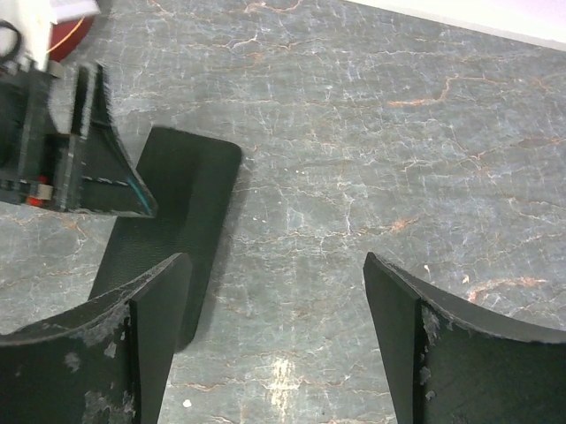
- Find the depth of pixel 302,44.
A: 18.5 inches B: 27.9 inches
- A
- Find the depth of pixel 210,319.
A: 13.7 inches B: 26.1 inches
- A
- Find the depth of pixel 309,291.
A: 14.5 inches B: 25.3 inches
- A
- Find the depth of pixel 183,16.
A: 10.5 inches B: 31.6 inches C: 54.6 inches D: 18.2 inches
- D
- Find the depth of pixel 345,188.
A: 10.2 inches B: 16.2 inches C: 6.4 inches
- B
